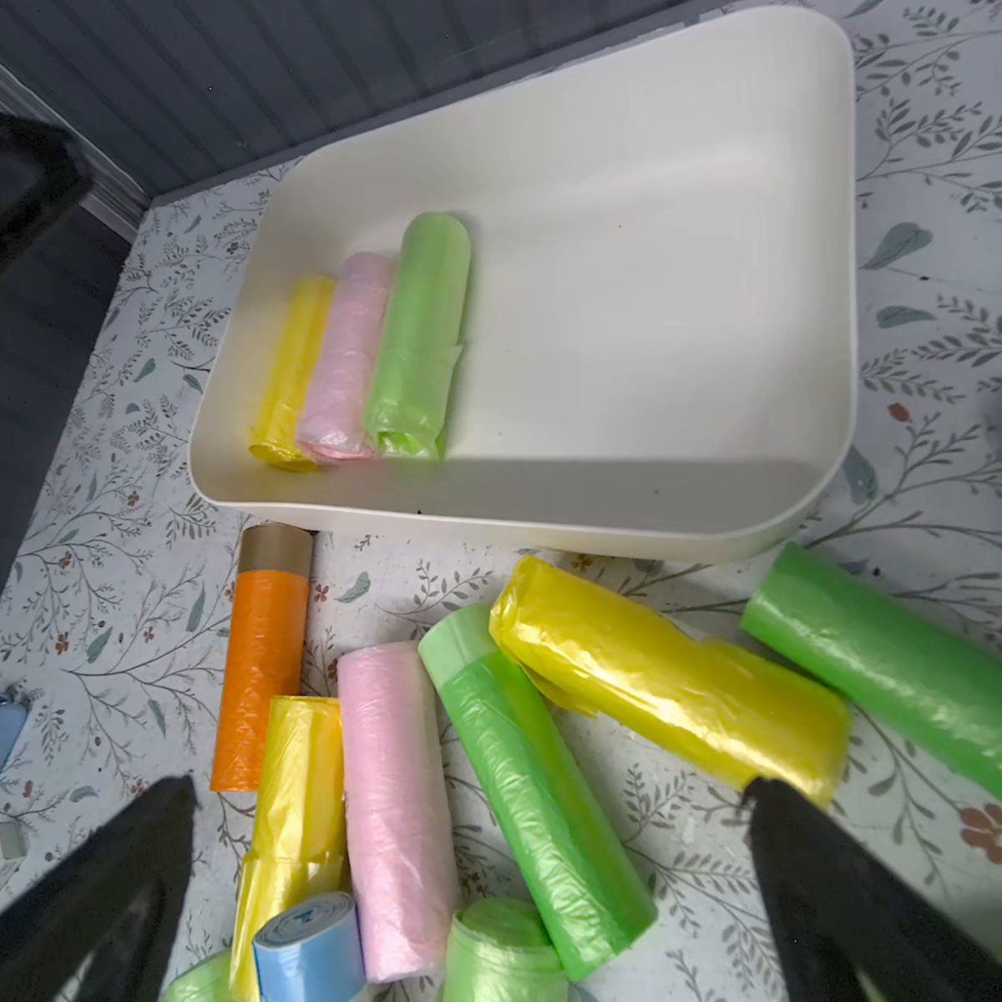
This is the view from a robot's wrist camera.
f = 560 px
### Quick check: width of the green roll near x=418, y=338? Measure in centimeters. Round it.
Roughly 5 centimeters

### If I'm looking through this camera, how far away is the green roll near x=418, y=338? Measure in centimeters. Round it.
Roughly 35 centimeters

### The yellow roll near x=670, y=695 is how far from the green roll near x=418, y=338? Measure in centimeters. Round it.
Roughly 23 centimeters

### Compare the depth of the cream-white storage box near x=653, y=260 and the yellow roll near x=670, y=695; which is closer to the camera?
The yellow roll

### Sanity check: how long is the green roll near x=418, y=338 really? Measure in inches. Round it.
Roughly 6 inches

